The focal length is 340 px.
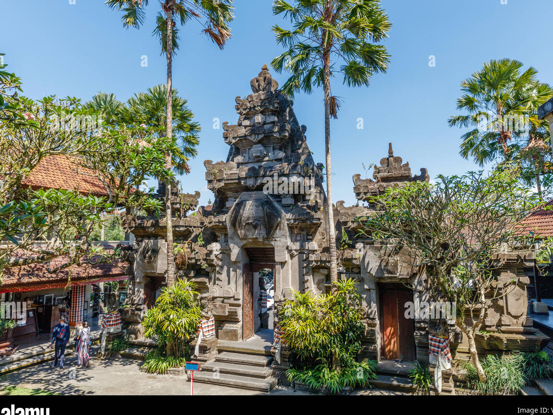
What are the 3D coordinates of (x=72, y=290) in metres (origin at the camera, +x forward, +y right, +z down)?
(17.21, -10.07, 4.13)

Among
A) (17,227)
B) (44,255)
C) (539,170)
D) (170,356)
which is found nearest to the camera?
(17,227)

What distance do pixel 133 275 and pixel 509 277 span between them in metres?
13.9

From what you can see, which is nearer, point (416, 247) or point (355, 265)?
point (416, 247)

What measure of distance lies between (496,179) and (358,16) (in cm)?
676

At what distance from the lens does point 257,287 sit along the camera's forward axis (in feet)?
49.7

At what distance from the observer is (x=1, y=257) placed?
28.7ft

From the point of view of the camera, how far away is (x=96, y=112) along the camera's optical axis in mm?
10284

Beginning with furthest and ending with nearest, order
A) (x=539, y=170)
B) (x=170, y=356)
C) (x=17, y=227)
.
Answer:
(x=539, y=170)
(x=170, y=356)
(x=17, y=227)

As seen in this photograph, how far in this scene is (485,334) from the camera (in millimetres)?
9713

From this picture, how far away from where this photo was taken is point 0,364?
1296 centimetres

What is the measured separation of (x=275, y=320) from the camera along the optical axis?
11987 mm

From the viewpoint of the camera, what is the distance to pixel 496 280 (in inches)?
394

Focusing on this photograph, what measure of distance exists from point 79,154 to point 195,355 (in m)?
7.65

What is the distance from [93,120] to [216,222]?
5285 mm

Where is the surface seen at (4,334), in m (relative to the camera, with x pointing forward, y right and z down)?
(15.21, -11.77, 5.52)

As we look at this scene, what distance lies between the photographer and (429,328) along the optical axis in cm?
937

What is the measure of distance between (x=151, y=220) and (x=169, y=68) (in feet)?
19.6

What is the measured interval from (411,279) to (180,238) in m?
8.90

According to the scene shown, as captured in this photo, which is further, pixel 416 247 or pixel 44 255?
pixel 44 255

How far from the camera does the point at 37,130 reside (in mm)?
9407

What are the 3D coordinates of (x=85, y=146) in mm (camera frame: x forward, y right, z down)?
(10324, -5655, -1816)
